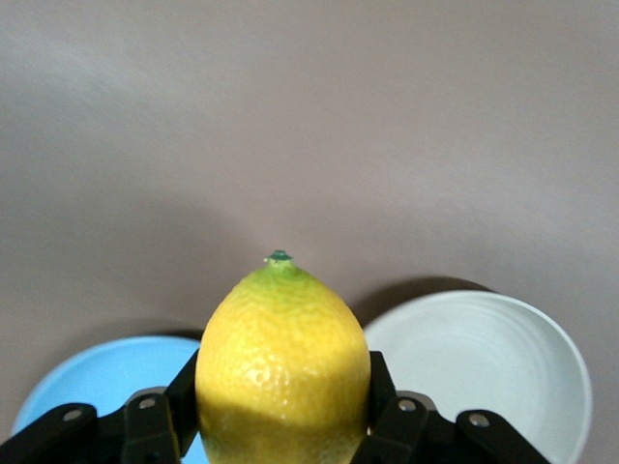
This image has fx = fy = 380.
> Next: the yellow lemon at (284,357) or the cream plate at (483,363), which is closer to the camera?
yellow lemon
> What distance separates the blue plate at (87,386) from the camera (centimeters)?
25.6
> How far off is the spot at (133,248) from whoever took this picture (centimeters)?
25.1
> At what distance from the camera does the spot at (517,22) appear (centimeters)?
23.7
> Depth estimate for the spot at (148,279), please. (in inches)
10.1
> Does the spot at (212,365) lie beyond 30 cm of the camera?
no
